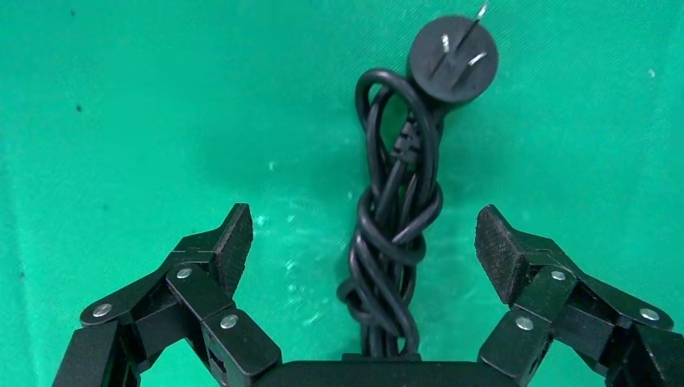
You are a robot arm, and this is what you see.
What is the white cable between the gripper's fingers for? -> The cable is black, not white; it looks like a power cord.
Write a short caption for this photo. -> Gripper above a bundled power cord
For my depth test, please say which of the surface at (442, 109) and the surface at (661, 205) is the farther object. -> surface at (661, 205)
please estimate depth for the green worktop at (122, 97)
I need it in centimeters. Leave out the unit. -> 18.7
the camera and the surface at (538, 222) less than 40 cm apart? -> yes
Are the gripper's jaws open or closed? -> The jaws are open, with one on each side of the cord.
